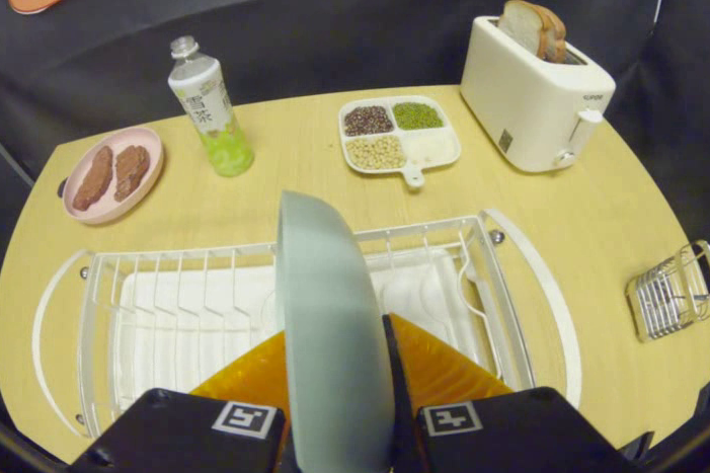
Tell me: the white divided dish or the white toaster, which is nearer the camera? white toaster
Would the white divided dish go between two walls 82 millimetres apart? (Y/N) N
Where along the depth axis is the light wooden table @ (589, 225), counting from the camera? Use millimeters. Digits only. 374
